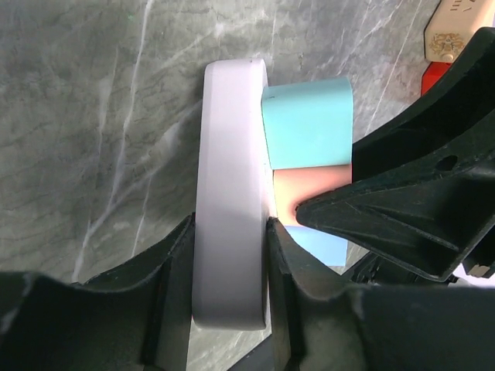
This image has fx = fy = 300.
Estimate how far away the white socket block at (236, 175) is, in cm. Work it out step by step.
Real span: about 12.6 cm
Endpoints: (230, 328), (241, 59)
Apparent span = sqrt((241 - 230)^2 + (328 - 59)^2) = 269 px
Depth = focal length * real span / apparent span = 300 * 12.6 / 269 = 14.1 cm
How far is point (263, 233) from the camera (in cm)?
12.9
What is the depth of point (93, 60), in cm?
12.9
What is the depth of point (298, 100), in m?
0.14
